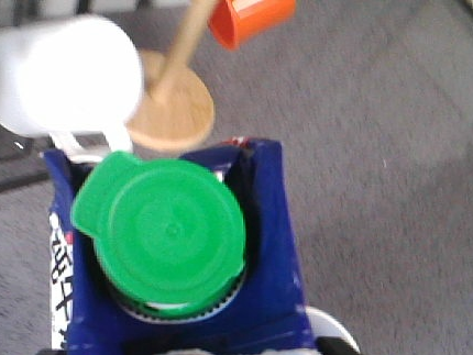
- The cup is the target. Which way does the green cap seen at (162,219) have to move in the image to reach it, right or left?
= left
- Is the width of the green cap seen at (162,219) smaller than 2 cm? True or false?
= False
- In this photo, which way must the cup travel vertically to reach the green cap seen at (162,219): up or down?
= down
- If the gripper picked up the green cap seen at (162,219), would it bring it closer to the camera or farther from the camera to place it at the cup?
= farther
